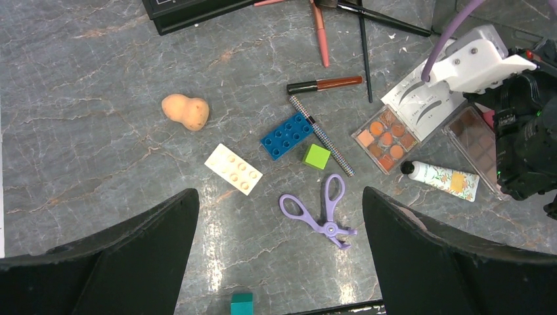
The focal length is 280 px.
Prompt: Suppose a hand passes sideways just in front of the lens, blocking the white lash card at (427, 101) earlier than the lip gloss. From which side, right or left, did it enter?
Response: right

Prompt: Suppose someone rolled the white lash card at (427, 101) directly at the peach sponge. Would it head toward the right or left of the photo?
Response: left

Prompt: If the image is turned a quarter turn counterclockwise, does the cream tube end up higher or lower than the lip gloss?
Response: higher

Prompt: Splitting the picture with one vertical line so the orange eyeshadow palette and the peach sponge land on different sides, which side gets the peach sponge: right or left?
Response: left

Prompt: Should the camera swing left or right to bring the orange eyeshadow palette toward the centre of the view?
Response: right

